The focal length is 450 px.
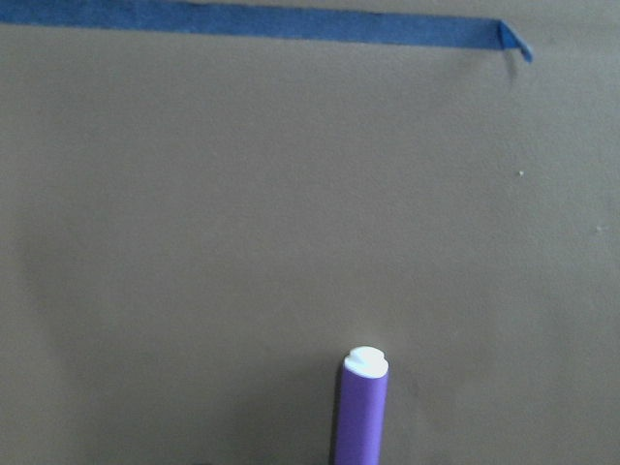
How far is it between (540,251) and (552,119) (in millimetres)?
47

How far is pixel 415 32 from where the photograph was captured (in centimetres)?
15.2

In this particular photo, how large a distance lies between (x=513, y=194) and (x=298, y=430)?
0.117m

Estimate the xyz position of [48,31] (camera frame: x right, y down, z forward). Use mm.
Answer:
(-87, -66, 148)

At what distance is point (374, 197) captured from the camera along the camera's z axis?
0.158 metres

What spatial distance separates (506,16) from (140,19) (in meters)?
0.123

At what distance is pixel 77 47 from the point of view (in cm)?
14.9

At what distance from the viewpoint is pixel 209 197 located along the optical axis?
0.513ft

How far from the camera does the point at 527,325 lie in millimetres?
166

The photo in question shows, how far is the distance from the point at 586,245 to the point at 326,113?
10.6 centimetres

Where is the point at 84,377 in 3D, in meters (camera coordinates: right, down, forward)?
(-0.083, 0.053, 0.163)

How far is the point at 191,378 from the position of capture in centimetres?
16.4

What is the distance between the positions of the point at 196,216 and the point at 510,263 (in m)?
0.114

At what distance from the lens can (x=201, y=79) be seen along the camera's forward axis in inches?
5.97

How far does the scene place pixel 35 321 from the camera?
16.0 cm

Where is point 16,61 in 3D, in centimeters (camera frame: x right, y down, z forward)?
(-9.8, -5.7, 14.9)

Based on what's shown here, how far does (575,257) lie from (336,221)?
89 millimetres

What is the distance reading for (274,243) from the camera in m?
0.159
